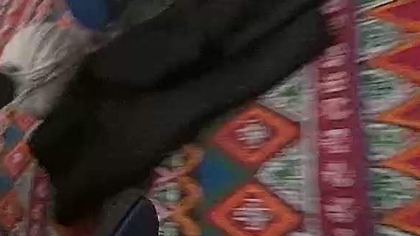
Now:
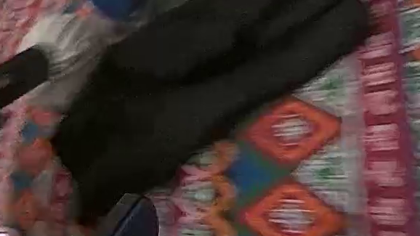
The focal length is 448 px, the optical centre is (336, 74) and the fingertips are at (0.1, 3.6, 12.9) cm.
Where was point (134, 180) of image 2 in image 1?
[109, 182]
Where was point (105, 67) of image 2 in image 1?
[82, 76]
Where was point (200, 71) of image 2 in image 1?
[171, 78]
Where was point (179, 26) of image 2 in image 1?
[152, 37]
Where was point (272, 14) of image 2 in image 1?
[238, 26]
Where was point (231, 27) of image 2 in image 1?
[199, 38]
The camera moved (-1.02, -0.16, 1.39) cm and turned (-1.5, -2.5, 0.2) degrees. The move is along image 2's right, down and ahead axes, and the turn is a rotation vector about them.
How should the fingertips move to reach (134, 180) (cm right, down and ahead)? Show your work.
In image 1: (109, 182)
Lens distortion: too large to triangulate
Depth ~ 21.8 cm
Right of the camera ~ -10.9 cm
Down from the camera ~ 5.7 cm
Offset = (right, down, depth) - fingertips = (-10.9, 5.7, 21.8) - (0.1, 3.6, 12.9) = (-11.0, 2.1, 8.9) cm
Is that point where the fingertips would close? no
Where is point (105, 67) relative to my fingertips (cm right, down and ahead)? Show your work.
In image 1: (82, 76)
Lens distortion: too large to triangulate
Depth ~ 23.7 cm
Right of the camera ~ -13.6 cm
Down from the camera ~ -0.4 cm
Offset = (right, down, depth) - fingertips = (-13.6, -0.4, 23.7) - (0.1, 3.6, 12.9) = (-13.7, -4.0, 10.8) cm
Is that point where the fingertips would close? no
